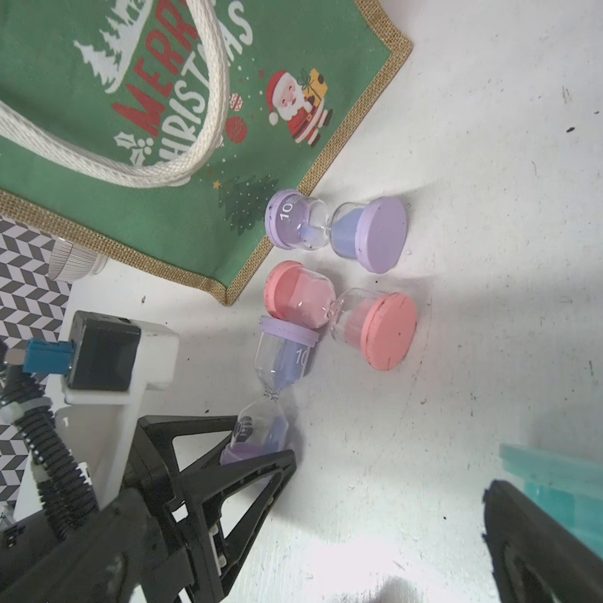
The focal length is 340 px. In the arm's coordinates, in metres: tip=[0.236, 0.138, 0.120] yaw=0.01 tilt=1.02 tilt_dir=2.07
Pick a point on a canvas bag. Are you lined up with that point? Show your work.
Canvas bag: pixel (47, 104)
Where the gripper would land if lowered vertically: (431, 487)
Gap right in the image ≈ -0.116 m
Gap up in the image ≈ 0.173 m
Image right, in the arm's axes = (cos(yaw), sin(yaw)) = (cos(0.01), sin(0.01)) = (1.000, 0.010)
Image up, in the arm's axes = (-sin(yaw), cos(yaw)) = (-0.010, 1.000)
Move = gap right × image right + gap up × image up = -0.116 × (1.000, 0.010) + 0.173 × (-0.010, 1.000) = (-0.118, 0.172) m
New position = tip + move = (0.236, 0.138) + (-0.118, 0.172) = (0.118, 0.310) m
Distance to move = √((-0.118)² + 0.172²) = 0.209 m
Lined up (within 0.02 m)? 0.209 ≥ 0.02, so no
